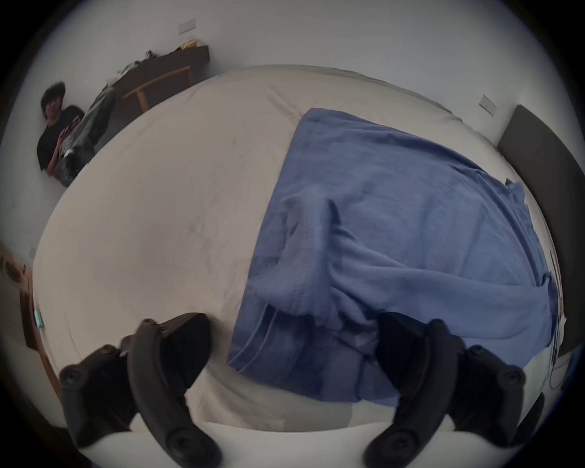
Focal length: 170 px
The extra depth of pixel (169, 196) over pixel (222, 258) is 1 inch.
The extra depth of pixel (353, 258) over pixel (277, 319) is 1 inch.
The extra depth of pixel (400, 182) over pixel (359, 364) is 2 inches.
